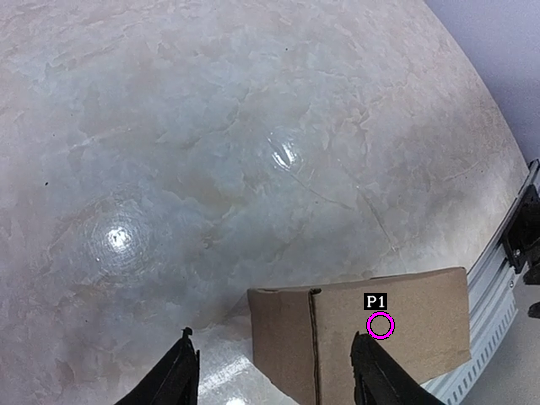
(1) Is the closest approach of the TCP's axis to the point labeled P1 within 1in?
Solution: no
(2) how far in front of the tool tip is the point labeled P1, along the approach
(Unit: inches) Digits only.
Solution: 0.9
